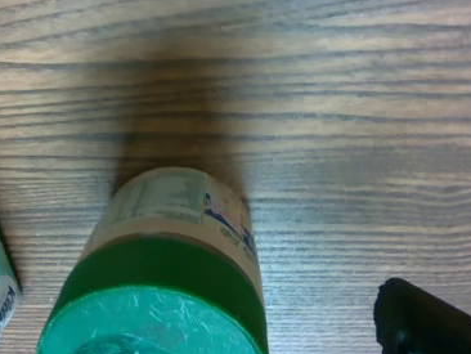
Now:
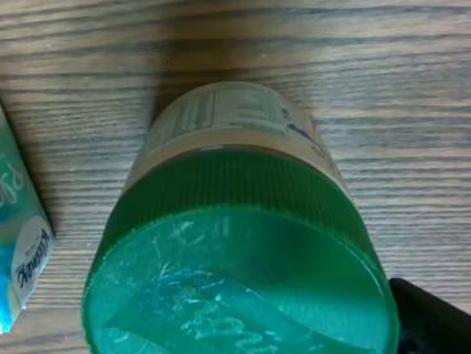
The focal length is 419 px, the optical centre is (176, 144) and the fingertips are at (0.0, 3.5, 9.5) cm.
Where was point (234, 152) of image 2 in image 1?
[150, 239]
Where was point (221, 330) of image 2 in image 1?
out of view
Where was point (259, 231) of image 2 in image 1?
[166, 305]
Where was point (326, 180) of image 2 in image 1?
[225, 261]
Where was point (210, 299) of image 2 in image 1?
out of view
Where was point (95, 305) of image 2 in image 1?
out of view
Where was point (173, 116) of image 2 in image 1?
[121, 198]
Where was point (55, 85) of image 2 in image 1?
[25, 164]
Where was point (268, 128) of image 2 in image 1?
[186, 215]
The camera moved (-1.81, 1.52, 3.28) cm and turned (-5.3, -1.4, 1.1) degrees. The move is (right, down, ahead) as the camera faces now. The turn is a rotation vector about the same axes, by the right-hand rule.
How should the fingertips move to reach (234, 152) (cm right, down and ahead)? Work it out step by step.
Same point in image 1: (150, 239)
Lens distortion: small
With the camera's turn undone = (150, 239) rotated by (5.3, 1.4, -1.1) degrees = (162, 199)
Shift in x = 162 − 234 = -72 px
Pixels from centre = 162 − 176 = -14 px
Depth = (focal length × move right − pixels from centre × move ahead) / shift = (419 × (-1.81) − (-14) × 3.28) / (-72) = (-758.39 − (-45.92)) / (-72) = -712.47 / (-72) = 9.9 cm
Right of the camera = (x − centre x) × depth / focal length = (234 − 176) × 9.9 / 419 = 1.4 cm
Down from the camera = (y − centre y) × depth / focal length = (152 − 144) × 9.9 / 419 = 0.2 cm
Offset = (right, down, depth) − fingertips = (1.4, 0.2, 9.9) − (0.0, 3.5, 9.5) = (1.4, -3.3, 0.4) cm
Would closing now pinch that exact spot? no
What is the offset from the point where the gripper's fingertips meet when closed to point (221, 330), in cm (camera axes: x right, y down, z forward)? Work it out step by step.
Same point in image 1: out of view, so can't triangulate
Estimated depth ≈ 8.7 cm
Right of the camera = (x − centre x) × depth / focal length = (221 − 176) × 8.7 / 419 = 0.9 cm
Down from the camera = (y − centre y) × depth / focal length = (330 − 144) × 8.7 / 419 = 3.9 cm
Offset = (right, down, depth) − fingertips = (0.9, 3.9, 8.7) − (0.0, 3.5, 9.5) = (0.9, 0.4, -0.8) cm
Would closing now pinch that exact spot? yes
